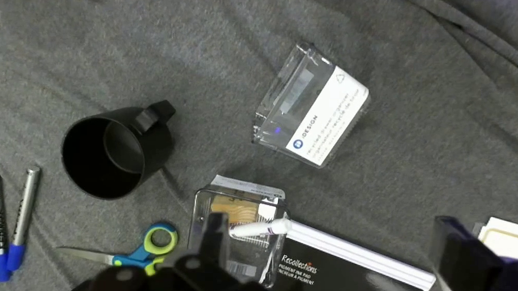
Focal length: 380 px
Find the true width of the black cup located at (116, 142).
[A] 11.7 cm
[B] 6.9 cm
A

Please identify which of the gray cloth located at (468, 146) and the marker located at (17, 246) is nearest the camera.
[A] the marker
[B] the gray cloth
B

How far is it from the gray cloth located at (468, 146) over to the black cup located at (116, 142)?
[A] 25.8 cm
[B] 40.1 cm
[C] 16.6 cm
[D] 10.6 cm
B

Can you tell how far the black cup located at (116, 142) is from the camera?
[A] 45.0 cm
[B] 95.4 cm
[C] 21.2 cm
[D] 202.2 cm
A

